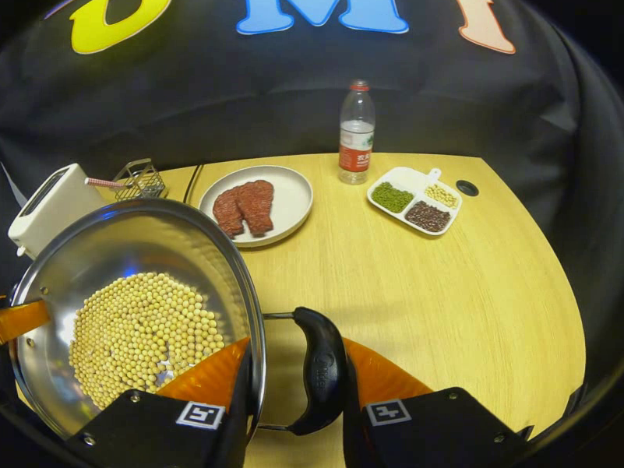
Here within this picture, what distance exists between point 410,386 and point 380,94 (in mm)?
551

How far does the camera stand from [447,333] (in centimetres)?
26.5

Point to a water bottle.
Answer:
(356, 132)

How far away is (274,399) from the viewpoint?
0.733 ft

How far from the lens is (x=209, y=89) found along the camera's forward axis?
0.404m

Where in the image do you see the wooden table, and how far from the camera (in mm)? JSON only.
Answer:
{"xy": [460, 303], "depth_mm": 292}

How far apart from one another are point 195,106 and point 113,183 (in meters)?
0.255

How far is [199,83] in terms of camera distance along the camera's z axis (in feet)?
1.276

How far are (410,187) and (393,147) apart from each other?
0.167 m

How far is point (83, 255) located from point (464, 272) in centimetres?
48.8

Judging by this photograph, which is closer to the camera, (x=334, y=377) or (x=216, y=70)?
(x=334, y=377)

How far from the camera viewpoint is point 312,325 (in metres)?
0.124

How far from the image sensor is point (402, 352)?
0.258 metres

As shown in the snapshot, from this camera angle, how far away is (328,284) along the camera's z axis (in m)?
0.335

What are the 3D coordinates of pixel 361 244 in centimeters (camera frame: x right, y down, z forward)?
(7.6, 1.9, 38.0)

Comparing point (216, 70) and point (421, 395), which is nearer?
point (421, 395)

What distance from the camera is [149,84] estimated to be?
355mm

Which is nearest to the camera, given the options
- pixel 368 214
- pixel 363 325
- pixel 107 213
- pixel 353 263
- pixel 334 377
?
pixel 334 377

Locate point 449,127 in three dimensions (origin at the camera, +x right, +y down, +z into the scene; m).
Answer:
(0.341, -0.292, 0.489)

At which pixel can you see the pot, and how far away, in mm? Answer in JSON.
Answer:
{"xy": [124, 244], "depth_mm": 189}
